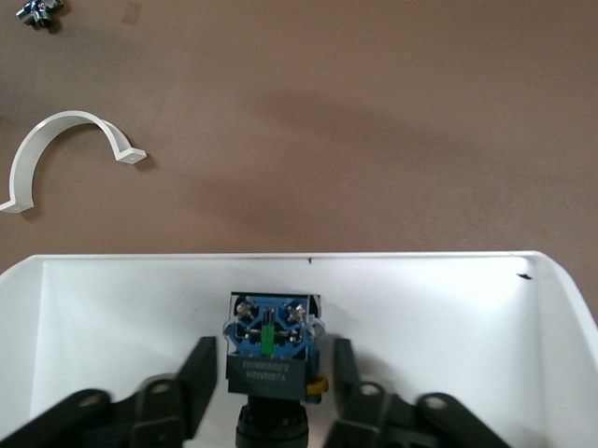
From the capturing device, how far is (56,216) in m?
0.46

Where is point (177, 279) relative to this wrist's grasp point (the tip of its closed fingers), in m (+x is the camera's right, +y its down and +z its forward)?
(-0.055, -0.031, 0.027)

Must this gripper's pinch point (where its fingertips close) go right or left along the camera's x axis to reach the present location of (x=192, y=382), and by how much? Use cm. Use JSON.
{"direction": "left", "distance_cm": 2.7}

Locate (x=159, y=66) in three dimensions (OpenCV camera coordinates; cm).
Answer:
(-17.6, -19.7, 44.4)

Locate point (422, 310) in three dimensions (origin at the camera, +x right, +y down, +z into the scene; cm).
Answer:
(5.4, 3.8, 16.2)

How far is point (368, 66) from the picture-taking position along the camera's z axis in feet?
1.27

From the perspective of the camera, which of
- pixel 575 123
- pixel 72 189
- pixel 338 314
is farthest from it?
pixel 72 189

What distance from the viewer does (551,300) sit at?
0.14 meters

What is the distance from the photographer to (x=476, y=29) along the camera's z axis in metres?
0.37

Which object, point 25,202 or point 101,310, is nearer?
point 101,310

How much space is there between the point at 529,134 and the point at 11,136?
2.055 ft

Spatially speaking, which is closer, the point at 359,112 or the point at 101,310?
the point at 101,310

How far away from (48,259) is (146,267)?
0.222 feet

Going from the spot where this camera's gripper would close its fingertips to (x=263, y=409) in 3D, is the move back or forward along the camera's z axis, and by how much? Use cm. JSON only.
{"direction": "back", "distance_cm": 2.2}

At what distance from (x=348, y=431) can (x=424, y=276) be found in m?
0.09

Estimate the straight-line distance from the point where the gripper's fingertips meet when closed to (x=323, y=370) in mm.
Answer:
23

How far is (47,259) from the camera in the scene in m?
0.21

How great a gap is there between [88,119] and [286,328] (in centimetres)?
42.1

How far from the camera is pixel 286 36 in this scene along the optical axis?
41.2 cm

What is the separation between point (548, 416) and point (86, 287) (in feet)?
0.77

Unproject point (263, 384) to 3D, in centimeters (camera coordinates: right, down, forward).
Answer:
(-1.5, 6.2, 14.0)

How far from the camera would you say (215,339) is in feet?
0.54

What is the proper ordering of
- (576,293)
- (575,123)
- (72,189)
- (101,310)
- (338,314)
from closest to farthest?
(576,293)
(338,314)
(101,310)
(575,123)
(72,189)

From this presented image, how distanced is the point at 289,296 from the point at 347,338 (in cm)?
4.1

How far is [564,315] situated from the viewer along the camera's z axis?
0.13 metres

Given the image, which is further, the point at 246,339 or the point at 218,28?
the point at 218,28

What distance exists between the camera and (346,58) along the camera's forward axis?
1.295 ft
